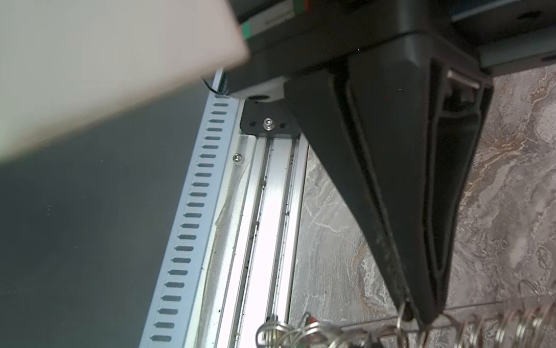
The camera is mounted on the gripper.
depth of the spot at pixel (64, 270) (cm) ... 40.1
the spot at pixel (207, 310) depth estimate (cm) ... 35.4
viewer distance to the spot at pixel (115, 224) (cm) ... 41.1
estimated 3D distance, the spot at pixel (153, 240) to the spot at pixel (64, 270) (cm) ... 8.3
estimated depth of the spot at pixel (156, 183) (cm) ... 42.1
